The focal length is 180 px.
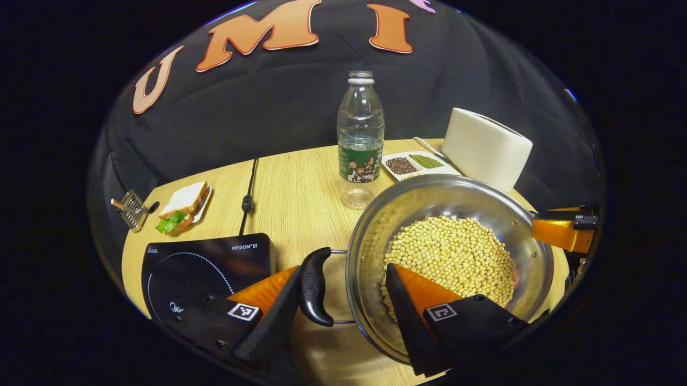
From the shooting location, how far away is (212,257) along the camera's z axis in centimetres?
14.4

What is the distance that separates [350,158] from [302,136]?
27.4 centimetres

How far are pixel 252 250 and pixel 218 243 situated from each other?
0.058m

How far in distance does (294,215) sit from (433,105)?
45.6 cm

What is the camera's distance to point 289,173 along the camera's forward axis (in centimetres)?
34.9

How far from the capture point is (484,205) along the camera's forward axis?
0.186 m

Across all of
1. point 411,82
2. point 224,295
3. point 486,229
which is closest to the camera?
point 224,295

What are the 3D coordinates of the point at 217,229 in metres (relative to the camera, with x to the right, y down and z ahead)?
(-0.218, 0.070, 0.229)

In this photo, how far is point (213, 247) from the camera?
0.155 metres

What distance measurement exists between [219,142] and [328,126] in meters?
0.317

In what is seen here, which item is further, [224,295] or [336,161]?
[336,161]

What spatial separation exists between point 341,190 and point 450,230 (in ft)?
0.576

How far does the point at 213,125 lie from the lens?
323mm

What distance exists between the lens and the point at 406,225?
0.699 feet

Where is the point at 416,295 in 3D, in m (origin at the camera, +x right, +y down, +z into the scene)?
(0.048, 0.076, 0.086)

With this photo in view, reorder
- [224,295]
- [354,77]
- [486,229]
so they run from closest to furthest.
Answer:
[224,295]
[354,77]
[486,229]

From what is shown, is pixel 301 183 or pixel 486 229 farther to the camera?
pixel 301 183

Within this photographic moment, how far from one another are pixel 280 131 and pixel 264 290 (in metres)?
0.415

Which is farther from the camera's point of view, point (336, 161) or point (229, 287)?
point (336, 161)

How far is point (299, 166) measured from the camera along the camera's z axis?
0.370 meters

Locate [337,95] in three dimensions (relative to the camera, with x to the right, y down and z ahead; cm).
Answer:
(-1.3, -26.8, 34.1)

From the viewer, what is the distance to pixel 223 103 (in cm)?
29.0

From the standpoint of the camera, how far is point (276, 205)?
0.276m
